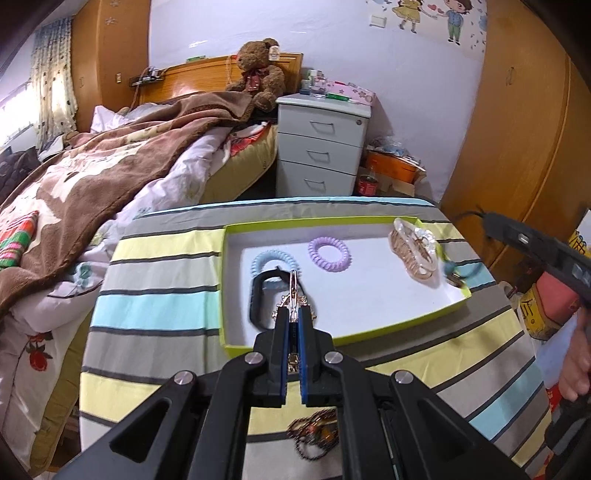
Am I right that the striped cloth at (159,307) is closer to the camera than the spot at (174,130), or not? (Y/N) Y.
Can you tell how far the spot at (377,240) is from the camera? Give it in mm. Estimated at 306 mm.
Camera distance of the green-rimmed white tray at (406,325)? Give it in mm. Roughly 198 mm from the viewpoint.
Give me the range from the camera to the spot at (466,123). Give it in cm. I'd say 89.3 cm.
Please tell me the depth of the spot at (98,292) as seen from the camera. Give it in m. Roughly 0.316 m from the viewpoint.
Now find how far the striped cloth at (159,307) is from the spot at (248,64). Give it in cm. I get 115.9 cm.
